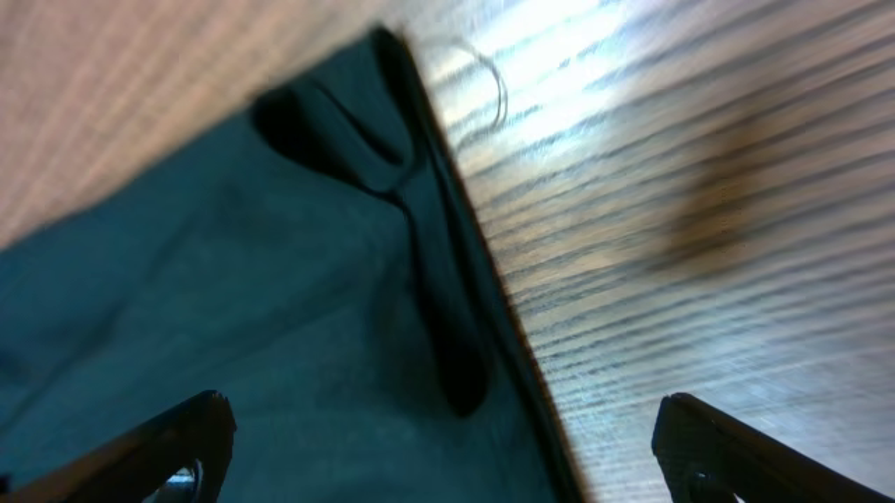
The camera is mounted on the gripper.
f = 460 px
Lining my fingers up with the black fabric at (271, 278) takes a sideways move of 0.067m left.
